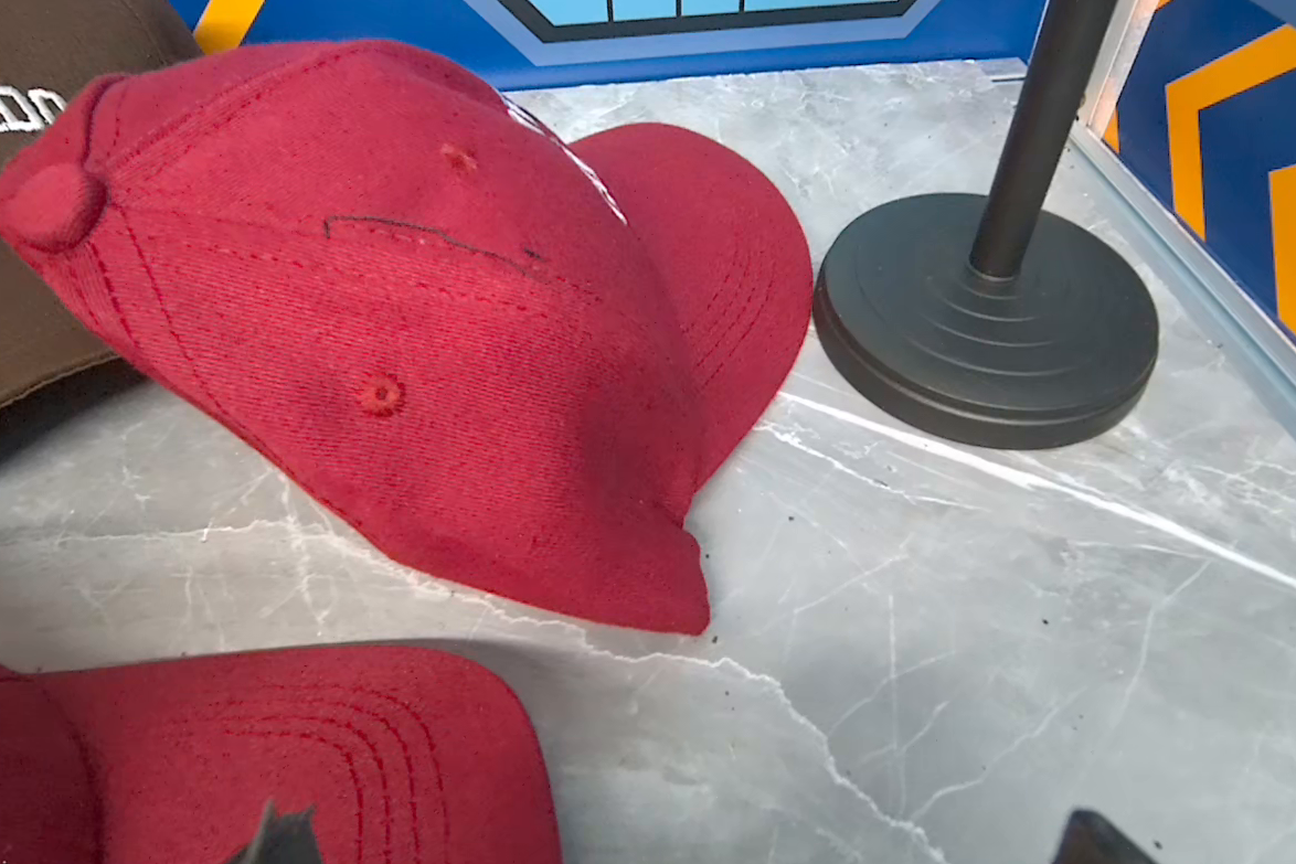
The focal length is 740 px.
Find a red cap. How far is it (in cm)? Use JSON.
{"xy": [482, 319], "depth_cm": 14.5}
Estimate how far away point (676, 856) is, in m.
0.161
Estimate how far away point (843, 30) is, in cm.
42.5
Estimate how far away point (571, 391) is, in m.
0.156
